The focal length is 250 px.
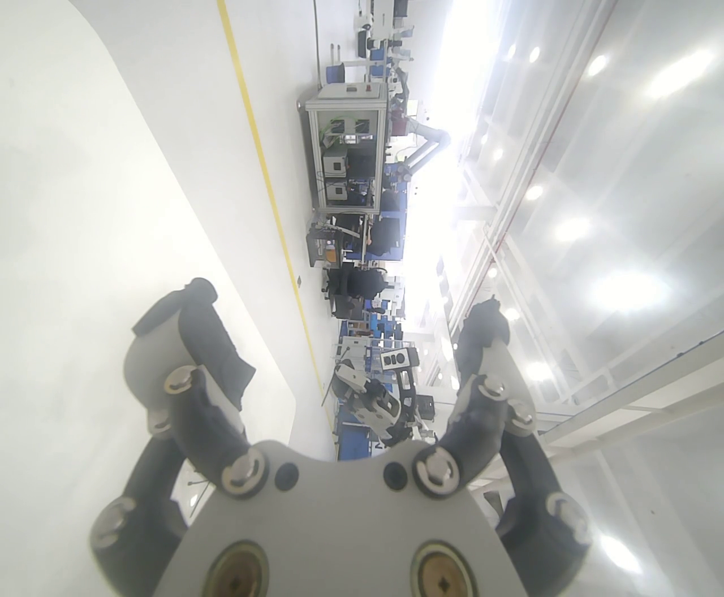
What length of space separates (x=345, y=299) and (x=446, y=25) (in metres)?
5.304

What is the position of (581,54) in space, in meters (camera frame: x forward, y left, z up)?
(3.733, -3.454, 3.578)

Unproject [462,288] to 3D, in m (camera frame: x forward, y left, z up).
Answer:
(6.366, -2.897, 0.213)

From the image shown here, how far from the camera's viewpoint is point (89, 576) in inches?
9.58

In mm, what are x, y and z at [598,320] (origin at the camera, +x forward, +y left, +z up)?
(3700, -3668, -348)

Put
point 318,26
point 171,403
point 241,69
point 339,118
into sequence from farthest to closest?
1. point 318,26
2. point 339,118
3. point 241,69
4. point 171,403

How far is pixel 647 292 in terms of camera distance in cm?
311.9

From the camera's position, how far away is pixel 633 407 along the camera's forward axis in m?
3.267

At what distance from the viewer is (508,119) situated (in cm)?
513.4

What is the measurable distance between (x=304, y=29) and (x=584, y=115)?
425.8 cm

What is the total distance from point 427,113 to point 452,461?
6.749 m

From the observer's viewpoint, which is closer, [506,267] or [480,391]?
[480,391]

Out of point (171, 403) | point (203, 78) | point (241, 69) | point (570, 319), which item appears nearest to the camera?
point (171, 403)

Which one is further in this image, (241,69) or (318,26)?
(318,26)

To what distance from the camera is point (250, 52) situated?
1676 mm

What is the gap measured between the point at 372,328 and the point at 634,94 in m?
5.399

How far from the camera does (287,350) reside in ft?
8.835

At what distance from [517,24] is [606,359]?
5.866 m

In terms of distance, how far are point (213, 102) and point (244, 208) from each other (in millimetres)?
573

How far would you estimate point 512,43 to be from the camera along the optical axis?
4.685 m

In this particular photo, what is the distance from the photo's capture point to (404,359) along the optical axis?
442mm

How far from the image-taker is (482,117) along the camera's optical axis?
5.407m

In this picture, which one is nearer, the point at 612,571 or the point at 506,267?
the point at 612,571
